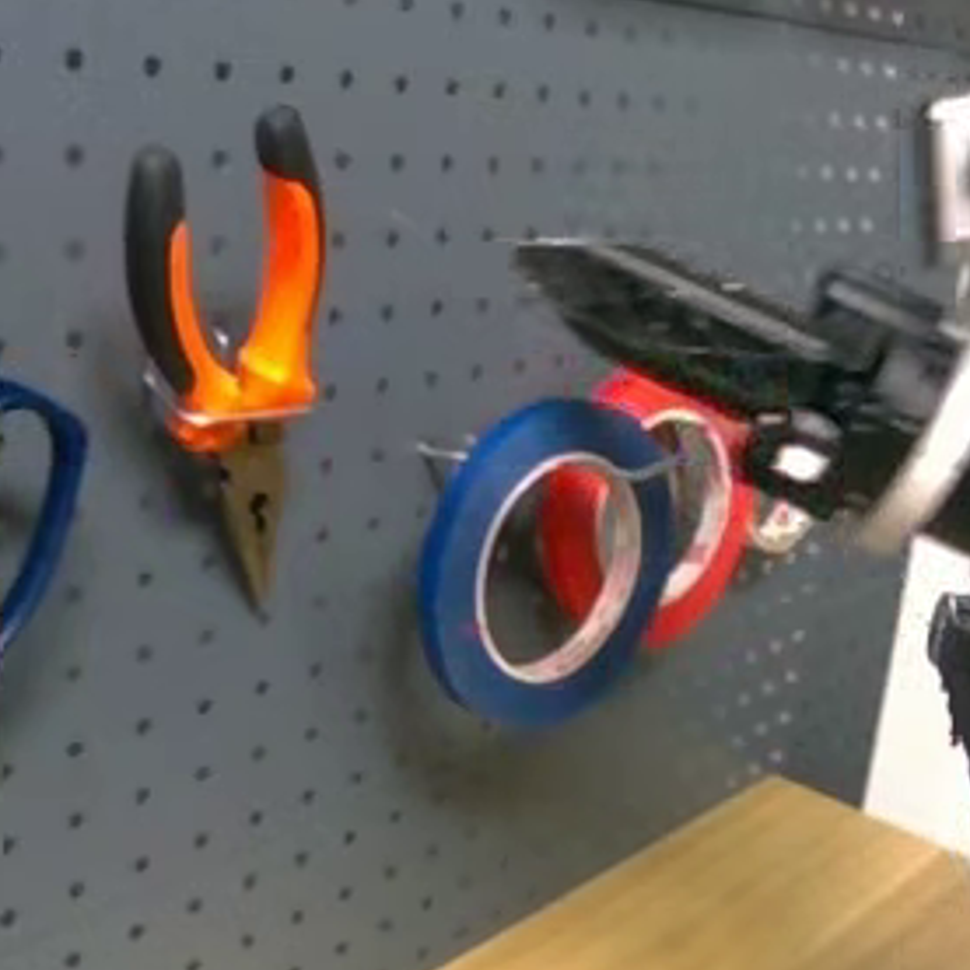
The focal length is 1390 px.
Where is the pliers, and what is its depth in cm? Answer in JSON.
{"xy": [218, 407], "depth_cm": 36.0}
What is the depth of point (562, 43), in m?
0.489
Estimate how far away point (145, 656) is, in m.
0.430
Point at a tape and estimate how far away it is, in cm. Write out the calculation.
Position in the image: (555, 435)
Endpoints: (493, 715), (597, 402)
Size in the image = sqrt((597 - 493)^2 + (715 - 402)^2) = 330 px
True size ≈ 11.2 cm
Depth = focal length * true size / size in the image = 1390 * 11.2 / 330 = 47.2 cm
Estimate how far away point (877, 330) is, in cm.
35.2
